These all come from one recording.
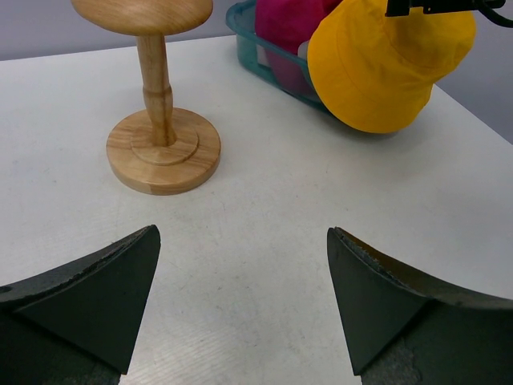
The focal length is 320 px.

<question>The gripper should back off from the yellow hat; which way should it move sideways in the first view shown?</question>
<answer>Left.</answer>
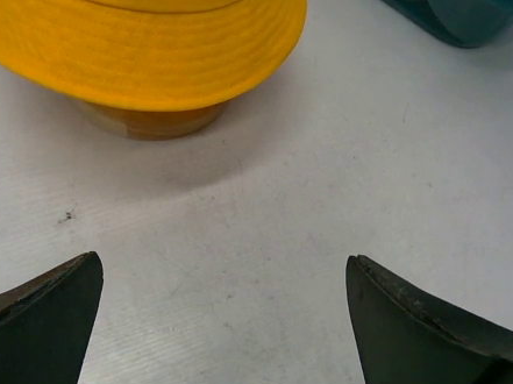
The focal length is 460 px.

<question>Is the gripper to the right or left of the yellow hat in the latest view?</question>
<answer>Right.</answer>
